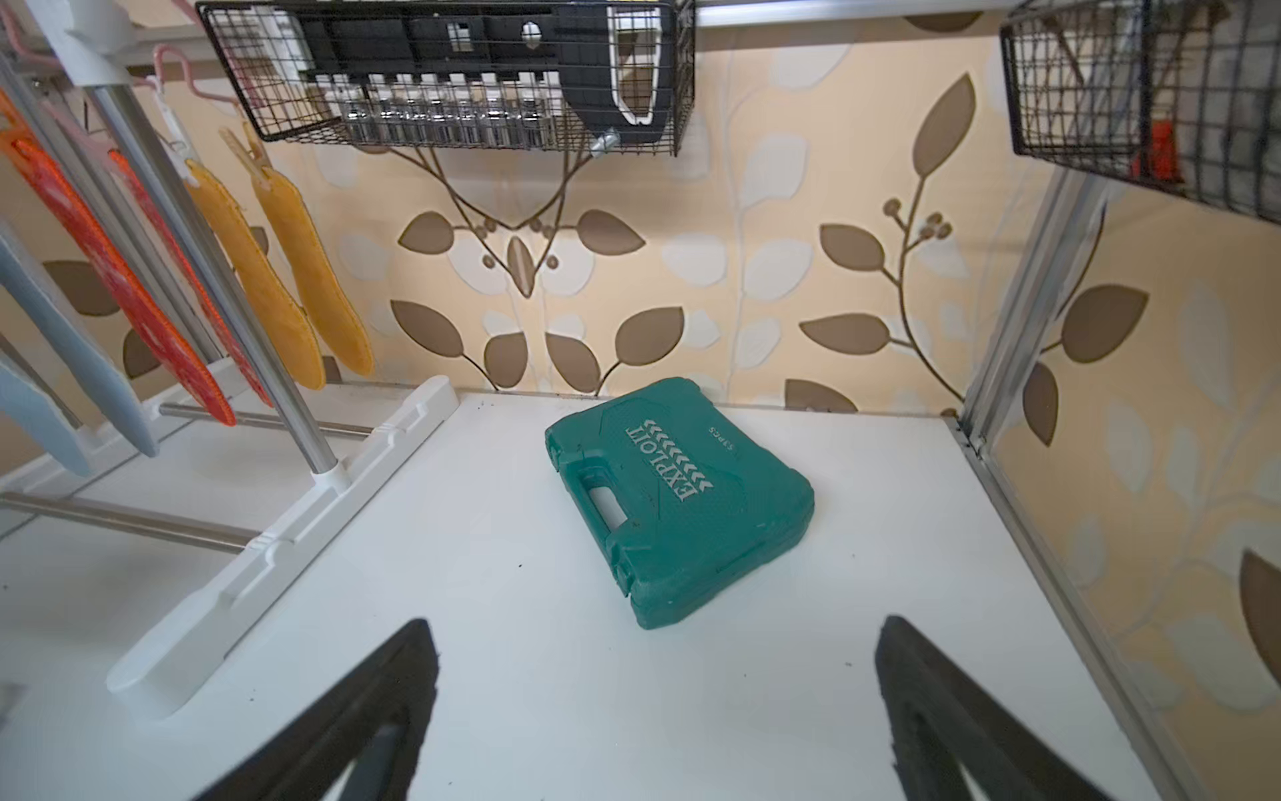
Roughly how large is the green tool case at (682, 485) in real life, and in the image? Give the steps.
Real size ≈ 18.3 cm
Opposite edges: (593, 534), (758, 445)
Apparent size = sqrt((758 - 593)^2 + (534 - 445)^2) = 187 px
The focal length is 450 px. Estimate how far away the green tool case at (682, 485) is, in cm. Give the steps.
Distance = focal length * real size / apparent size = 450 * 18.3 / 187 = 44.0 cm
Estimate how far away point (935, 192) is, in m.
0.451
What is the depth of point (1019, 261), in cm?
46.6
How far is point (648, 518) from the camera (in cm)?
39.7
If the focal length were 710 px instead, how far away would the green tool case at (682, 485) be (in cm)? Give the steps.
Distance = focal length * real size / apparent size = 710 * 18.3 / 187 = 69.5 cm
